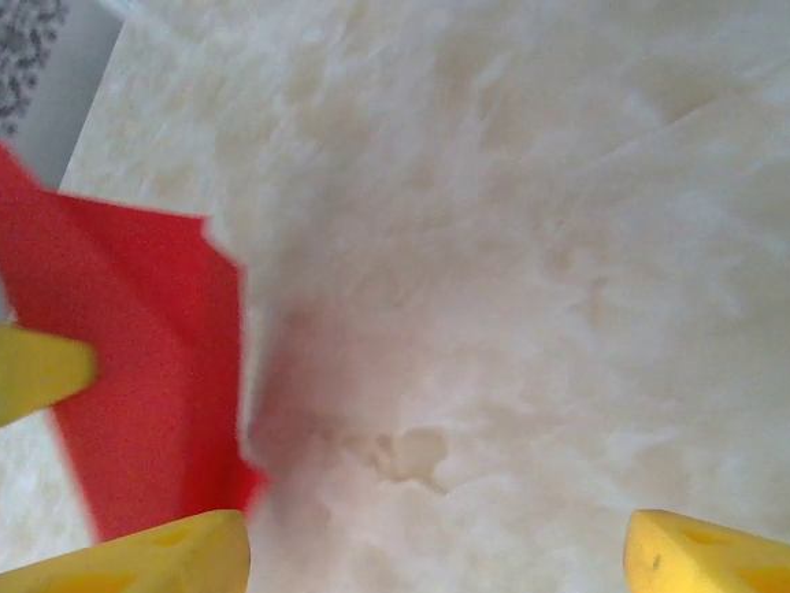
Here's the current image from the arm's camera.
fingertip approach distance the red paper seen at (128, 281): 133 mm
the red paper sideways distance from gripper: 122 mm left
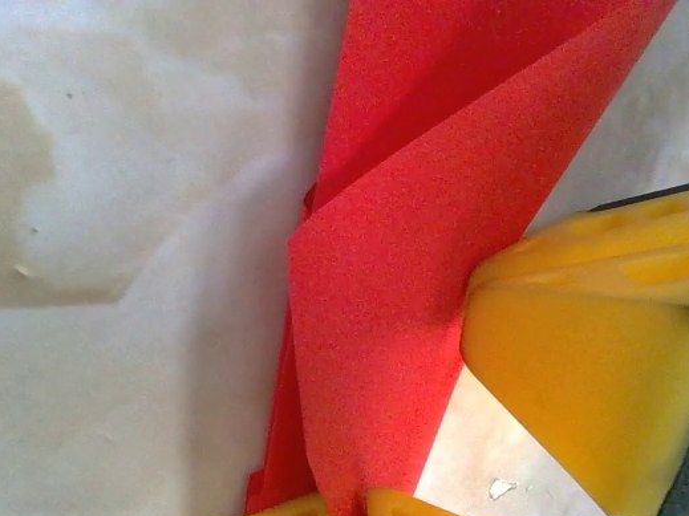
fingertip approach distance the layered red paper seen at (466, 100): 27 mm
the layered red paper sideways distance from gripper: 19 mm right
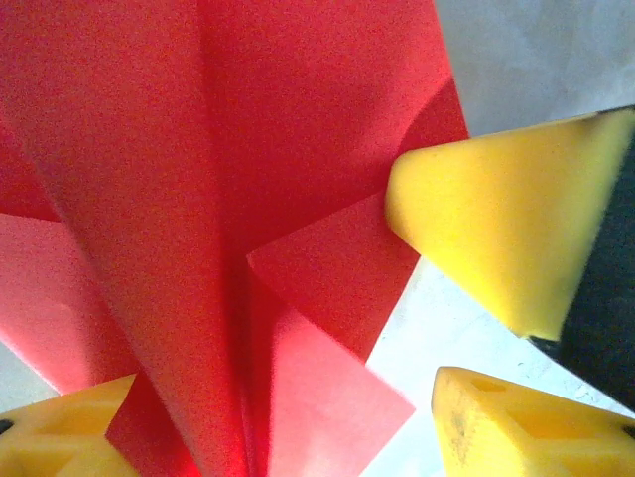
fingertip approach distance the layered red paper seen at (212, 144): 18 mm
the layered red paper sideways distance from gripper: 23 mm left
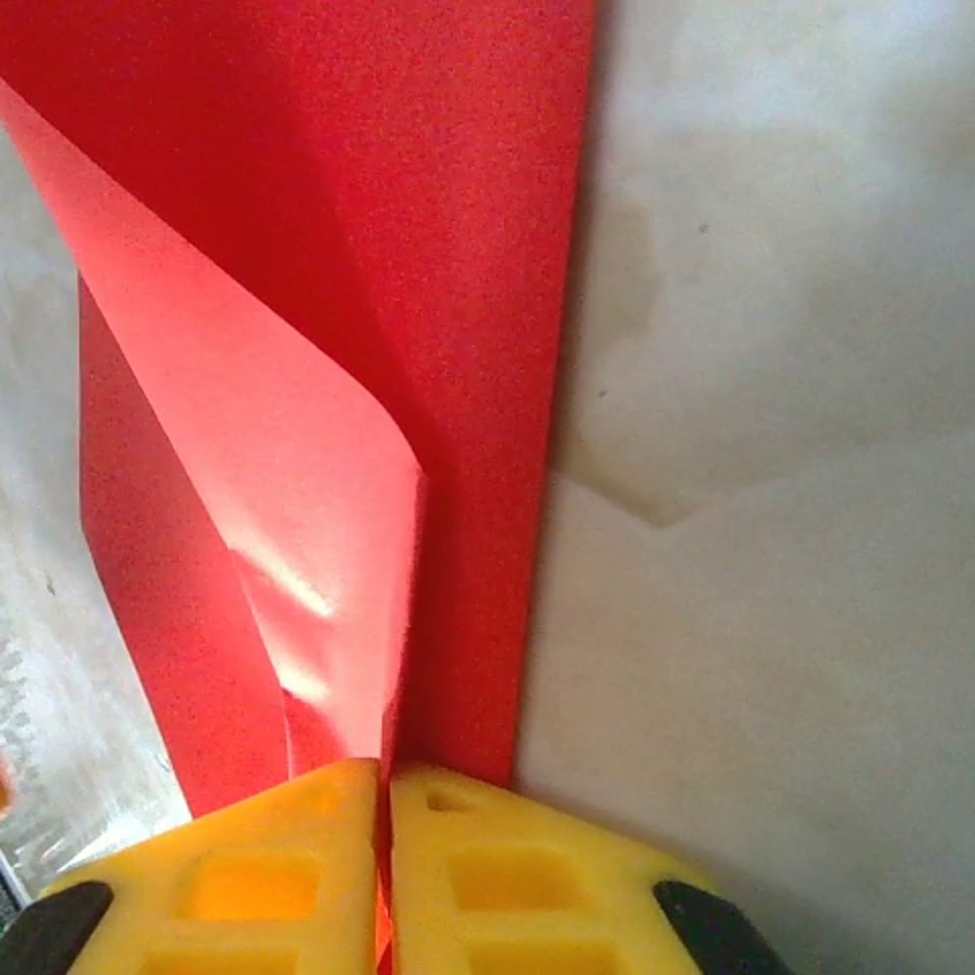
fingertip approach distance the layered red paper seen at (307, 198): 20 mm
the layered red paper sideways distance from gripper: 8 mm left
